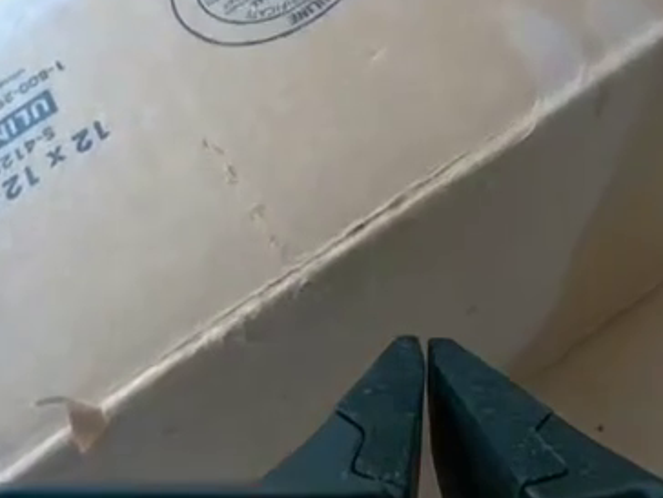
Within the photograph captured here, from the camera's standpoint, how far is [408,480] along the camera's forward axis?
0.200ft

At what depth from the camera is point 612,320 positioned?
0.24 meters

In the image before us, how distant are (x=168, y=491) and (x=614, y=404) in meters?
0.23

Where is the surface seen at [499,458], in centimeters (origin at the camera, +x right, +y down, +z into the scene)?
(1.8, 2.3, 6.3)

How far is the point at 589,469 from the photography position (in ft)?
0.19

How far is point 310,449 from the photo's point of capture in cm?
6.5

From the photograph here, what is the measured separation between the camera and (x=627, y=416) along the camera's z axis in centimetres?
22.1

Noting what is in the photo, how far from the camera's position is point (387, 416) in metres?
0.07

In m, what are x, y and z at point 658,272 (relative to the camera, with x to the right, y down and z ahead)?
(0.132, 0.010, 0.230)

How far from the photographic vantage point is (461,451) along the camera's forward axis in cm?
7.8

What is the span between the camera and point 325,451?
0.06m

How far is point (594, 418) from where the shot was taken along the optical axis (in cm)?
22.5

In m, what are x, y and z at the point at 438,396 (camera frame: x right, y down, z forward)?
(0.016, 0.022, 0.087)
